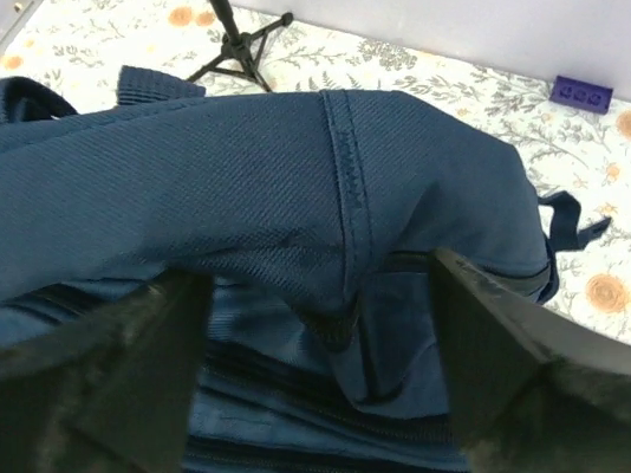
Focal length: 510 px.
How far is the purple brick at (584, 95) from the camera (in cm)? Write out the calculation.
True span ≈ 6.4 cm
Opposite edges: (553, 88), (610, 102)
Span in the image = √((610 - 553)² + (102 - 88)²) = 59 px
Depth = focal length · true span / span in the image = 510 · 6.4 / 59 = 55.3 cm
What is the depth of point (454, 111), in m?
0.614
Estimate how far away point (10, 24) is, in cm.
81.5
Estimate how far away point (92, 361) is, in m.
0.073
